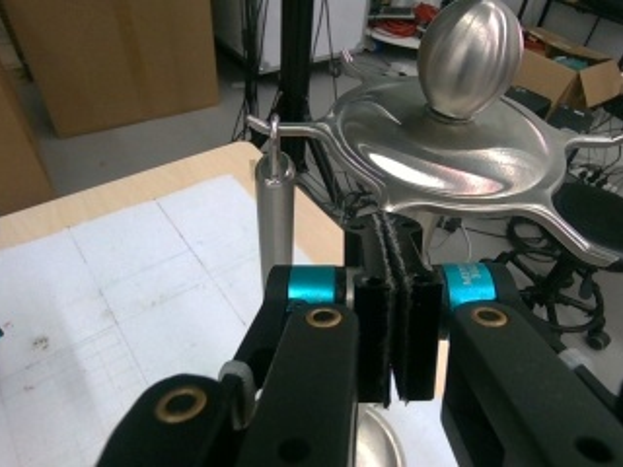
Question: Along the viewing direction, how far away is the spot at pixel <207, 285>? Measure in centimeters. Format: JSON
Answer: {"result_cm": 57.3}

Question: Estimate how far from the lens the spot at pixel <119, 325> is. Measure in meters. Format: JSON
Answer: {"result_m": 0.523}

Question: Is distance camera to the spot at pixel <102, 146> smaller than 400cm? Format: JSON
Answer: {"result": true}

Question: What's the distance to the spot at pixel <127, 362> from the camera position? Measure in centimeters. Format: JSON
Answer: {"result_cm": 49.0}

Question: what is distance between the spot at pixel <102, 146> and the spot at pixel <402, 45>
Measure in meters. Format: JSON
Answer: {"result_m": 1.957}

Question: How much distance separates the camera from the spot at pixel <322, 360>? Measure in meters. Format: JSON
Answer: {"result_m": 0.060}

